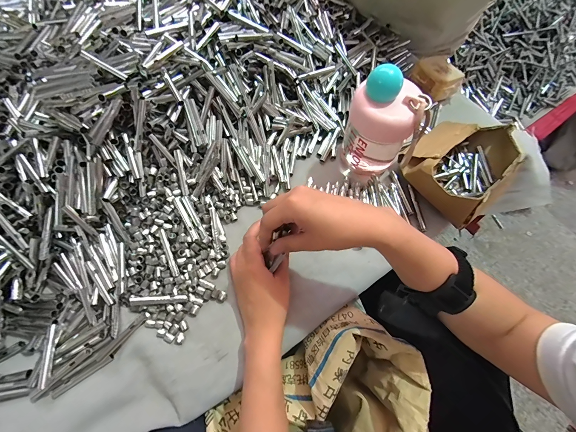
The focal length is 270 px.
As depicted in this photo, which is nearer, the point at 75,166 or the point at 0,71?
the point at 75,166

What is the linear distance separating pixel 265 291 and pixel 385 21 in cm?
60.0

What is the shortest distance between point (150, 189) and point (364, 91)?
314mm

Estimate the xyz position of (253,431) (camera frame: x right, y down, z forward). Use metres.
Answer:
(-0.033, 0.208, 0.258)

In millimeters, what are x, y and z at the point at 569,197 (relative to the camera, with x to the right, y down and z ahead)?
(1358, -91, 1295)

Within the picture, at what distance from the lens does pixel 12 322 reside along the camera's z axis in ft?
1.096

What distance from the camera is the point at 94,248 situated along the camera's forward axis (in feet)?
1.154

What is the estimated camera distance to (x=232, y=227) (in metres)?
0.400

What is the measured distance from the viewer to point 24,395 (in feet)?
0.990

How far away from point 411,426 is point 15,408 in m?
0.449

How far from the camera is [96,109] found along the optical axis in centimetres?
33.9

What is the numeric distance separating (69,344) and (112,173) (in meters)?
0.216

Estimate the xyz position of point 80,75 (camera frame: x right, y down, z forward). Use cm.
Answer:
(-26.1, -17.8, 33.8)

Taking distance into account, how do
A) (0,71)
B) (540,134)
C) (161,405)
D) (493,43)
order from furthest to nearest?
1. (540,134)
2. (493,43)
3. (0,71)
4. (161,405)

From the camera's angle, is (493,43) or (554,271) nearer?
(493,43)

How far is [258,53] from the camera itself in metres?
0.442

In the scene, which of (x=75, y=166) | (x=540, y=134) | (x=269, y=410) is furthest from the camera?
(x=540, y=134)

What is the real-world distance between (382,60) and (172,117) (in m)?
0.413

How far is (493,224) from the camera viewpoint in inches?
46.20

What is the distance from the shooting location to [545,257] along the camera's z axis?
112.9 centimetres

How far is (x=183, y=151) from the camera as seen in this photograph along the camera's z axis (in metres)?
0.393

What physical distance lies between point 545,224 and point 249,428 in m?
1.525

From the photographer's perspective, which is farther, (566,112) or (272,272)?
(566,112)
